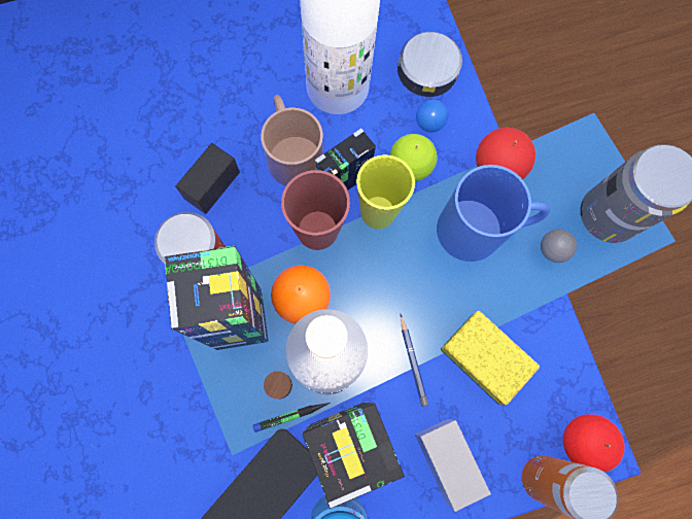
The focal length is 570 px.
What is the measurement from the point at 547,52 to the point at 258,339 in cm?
143.2

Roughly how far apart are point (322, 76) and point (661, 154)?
0.397 metres

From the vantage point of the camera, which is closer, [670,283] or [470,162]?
[470,162]

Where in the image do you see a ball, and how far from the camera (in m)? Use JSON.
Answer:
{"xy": [558, 245], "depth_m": 0.713}

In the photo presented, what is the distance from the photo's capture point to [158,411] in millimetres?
694

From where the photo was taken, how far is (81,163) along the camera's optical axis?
2.519ft

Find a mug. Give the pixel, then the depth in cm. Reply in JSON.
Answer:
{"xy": [487, 211], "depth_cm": 76.0}

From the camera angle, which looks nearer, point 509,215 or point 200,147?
point 509,215

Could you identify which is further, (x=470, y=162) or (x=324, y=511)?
(x=470, y=162)

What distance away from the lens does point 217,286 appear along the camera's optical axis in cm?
51.2

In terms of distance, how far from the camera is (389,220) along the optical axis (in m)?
0.717

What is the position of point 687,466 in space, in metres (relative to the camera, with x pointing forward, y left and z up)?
(1.437, -0.840, -0.511)

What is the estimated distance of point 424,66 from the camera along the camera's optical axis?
0.777 metres

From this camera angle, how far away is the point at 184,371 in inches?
27.79

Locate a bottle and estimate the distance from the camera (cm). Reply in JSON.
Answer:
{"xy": [326, 345], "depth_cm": 41.7}

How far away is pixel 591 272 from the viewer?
0.748 metres

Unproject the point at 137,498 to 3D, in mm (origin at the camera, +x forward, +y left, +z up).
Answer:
(669, 245, -281)

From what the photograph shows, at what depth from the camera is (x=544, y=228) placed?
761mm

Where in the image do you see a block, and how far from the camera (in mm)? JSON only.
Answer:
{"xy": [208, 178], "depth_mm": 715}

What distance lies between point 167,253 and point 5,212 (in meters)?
0.296

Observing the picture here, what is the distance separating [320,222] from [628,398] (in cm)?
111.4
